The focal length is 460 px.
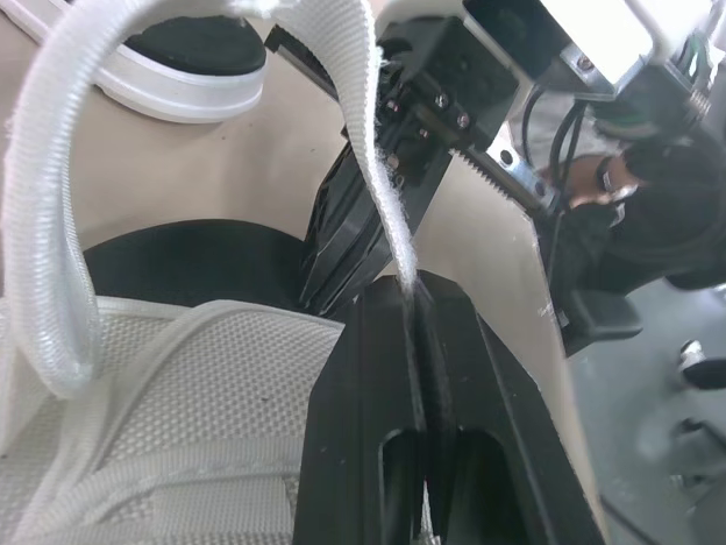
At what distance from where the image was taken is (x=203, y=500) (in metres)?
0.082

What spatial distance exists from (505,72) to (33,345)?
0.474 feet

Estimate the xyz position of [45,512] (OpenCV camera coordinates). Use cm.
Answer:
(-5.2, 4.0, 7.5)

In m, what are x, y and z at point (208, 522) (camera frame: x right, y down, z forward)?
(-0.027, 0.044, 0.081)

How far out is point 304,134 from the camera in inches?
9.31

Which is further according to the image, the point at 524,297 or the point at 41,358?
the point at 524,297

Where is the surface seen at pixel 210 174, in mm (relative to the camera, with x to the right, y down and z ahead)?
(-63, -41, 188)

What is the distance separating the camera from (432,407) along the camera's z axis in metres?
0.062

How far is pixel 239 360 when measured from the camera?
0.098 metres

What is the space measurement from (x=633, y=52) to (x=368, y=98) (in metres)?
0.071

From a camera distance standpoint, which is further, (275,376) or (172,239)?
(172,239)

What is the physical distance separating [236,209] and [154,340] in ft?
0.329

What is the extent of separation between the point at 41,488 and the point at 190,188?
125 millimetres

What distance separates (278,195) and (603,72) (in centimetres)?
13.8

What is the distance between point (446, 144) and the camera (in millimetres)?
154

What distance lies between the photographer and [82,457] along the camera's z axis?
8.0cm

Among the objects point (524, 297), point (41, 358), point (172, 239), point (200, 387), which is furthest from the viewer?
point (524, 297)

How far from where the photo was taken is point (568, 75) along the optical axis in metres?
0.136

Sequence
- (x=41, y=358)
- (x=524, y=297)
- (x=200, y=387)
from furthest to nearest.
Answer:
(x=524, y=297)
(x=200, y=387)
(x=41, y=358)

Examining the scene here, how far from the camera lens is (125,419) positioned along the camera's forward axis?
0.277 ft

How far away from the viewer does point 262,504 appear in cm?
8.3
